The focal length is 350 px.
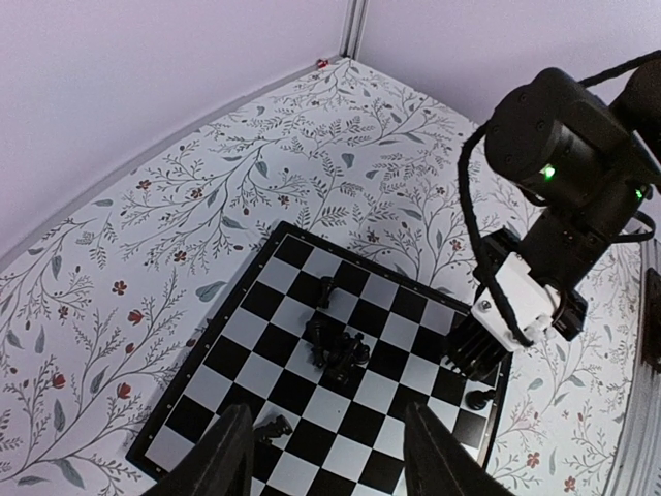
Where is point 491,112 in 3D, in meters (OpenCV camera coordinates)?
(0.320, -0.256, 0.609)

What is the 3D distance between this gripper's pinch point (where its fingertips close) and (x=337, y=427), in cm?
19.5

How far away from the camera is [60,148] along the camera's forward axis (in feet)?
1.10

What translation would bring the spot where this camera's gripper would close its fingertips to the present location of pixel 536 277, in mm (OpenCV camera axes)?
(145, -28, 122)

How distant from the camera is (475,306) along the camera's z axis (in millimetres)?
188

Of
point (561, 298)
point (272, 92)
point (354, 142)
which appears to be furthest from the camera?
point (272, 92)

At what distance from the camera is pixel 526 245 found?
0.751 ft

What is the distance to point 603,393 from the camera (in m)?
0.31

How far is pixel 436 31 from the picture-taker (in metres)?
0.58

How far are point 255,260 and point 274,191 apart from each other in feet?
0.36

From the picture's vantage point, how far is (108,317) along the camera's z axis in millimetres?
299

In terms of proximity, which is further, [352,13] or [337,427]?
[352,13]

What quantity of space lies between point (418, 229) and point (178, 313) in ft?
0.94

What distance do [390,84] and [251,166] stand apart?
1.152ft

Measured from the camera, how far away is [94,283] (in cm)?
31.6

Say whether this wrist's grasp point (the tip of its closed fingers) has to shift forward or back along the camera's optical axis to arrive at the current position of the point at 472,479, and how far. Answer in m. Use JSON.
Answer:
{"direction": "back", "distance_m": 0.039}

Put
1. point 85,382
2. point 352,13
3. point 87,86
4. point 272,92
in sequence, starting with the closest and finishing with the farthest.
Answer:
1. point 85,382
2. point 87,86
3. point 272,92
4. point 352,13

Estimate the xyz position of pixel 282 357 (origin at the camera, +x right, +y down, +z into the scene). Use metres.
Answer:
(-0.039, 0.098, 0.291)

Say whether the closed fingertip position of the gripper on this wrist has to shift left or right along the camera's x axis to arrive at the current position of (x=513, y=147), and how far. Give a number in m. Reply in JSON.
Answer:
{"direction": "right", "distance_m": 0.102}

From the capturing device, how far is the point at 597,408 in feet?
0.99

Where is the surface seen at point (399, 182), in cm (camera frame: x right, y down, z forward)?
(9.6, -8.1, 46.1)

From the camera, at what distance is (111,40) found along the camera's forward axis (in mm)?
312

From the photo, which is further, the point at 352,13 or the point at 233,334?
the point at 352,13

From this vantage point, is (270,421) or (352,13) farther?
(352,13)

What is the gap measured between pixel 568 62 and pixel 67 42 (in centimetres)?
72.3

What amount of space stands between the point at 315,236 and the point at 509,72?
48.8cm

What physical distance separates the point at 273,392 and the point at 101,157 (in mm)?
376
